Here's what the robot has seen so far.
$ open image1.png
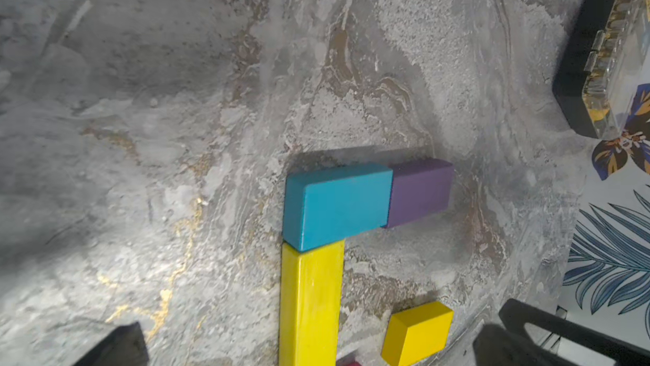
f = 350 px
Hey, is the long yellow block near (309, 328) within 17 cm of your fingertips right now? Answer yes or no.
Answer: yes
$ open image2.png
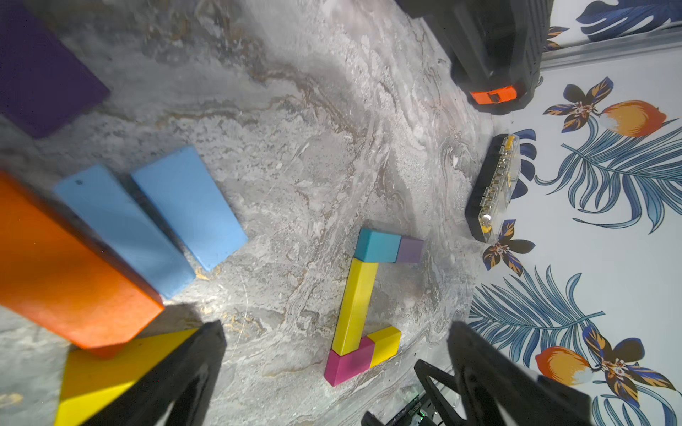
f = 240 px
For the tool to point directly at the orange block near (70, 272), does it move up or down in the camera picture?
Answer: up
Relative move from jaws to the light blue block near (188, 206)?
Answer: 7.5 cm to the left, 3.1 cm up, 4.6 cm forward
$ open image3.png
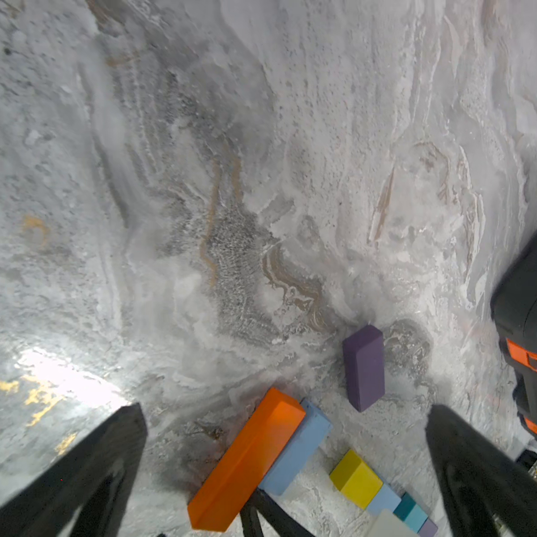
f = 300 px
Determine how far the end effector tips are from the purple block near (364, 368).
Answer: approximately 14.7 cm
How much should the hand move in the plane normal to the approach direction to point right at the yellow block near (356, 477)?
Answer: 6.2 cm to the right, 19.3 cm down
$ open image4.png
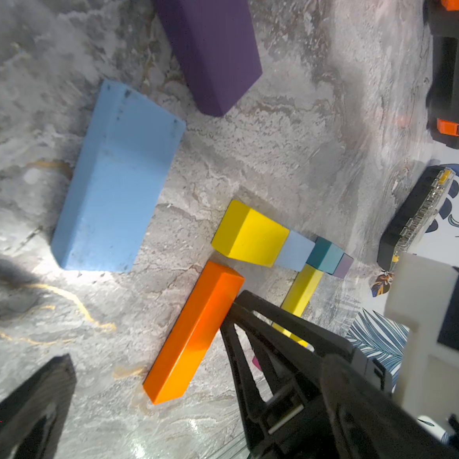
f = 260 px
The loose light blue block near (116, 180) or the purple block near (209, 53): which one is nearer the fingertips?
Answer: the loose light blue block
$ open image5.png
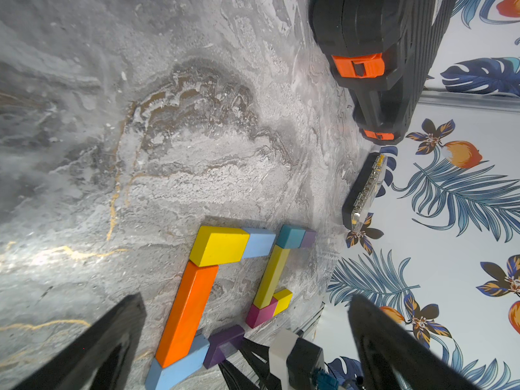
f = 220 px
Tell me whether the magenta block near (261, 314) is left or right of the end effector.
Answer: right
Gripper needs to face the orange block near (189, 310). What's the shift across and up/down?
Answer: 5.0 cm to the left, 9.3 cm down
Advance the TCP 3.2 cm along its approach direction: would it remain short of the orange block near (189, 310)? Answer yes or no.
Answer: yes
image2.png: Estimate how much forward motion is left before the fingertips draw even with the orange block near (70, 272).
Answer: approximately 1.6 cm
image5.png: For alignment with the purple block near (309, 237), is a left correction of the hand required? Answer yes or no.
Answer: no
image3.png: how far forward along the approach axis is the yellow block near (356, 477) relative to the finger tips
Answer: approximately 8.9 cm
